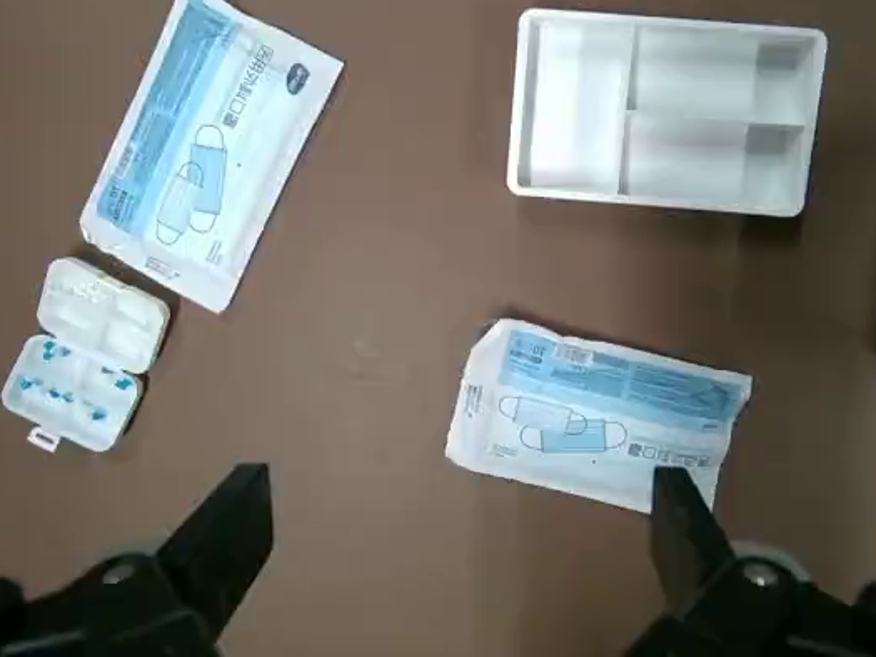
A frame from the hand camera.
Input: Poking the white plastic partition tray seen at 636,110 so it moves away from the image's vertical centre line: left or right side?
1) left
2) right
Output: 1)
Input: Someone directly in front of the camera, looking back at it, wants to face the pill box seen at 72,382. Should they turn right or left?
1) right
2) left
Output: 1)
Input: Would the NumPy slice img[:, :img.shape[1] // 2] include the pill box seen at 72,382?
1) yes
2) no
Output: 1)
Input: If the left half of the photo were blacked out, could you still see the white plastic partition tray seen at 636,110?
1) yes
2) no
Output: 1)
